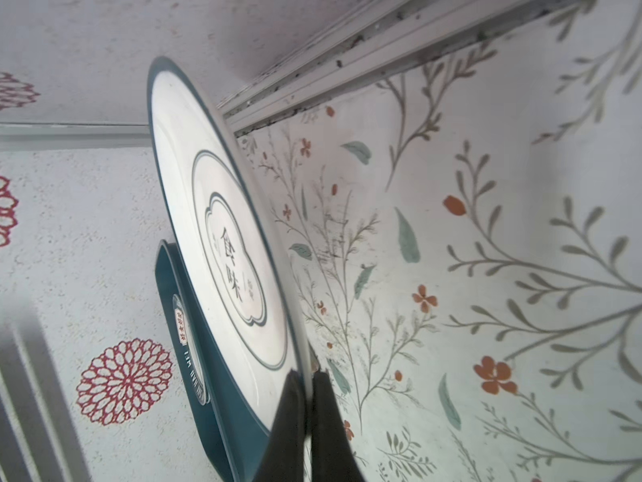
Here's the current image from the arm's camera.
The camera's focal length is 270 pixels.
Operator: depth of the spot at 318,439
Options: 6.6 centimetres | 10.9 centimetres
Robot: 6.6 centimetres
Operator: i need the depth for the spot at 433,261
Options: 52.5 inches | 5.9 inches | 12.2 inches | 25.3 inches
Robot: 5.9 inches
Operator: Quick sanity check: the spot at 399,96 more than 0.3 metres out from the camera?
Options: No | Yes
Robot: No
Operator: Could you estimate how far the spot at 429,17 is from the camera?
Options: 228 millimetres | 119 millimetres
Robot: 119 millimetres
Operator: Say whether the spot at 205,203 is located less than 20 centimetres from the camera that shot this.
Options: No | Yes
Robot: Yes
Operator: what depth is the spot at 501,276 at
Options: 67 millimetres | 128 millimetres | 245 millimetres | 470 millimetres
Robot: 128 millimetres
